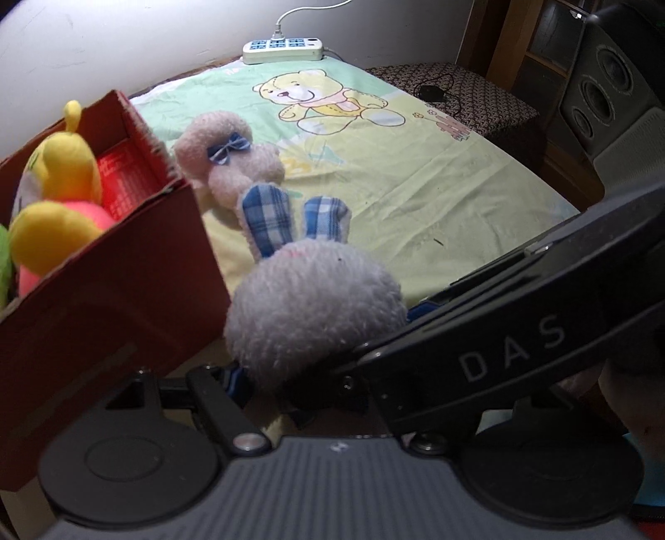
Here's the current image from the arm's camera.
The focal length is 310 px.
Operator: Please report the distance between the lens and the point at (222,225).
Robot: 0.271 metres
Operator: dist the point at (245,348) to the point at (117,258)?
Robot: 0.068 metres
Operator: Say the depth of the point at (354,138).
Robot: 0.373 metres
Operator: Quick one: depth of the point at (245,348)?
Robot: 0.113 metres
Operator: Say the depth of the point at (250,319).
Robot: 0.114 metres
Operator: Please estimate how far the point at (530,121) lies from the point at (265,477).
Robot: 1.302 metres
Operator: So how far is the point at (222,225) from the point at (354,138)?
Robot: 0.210 metres
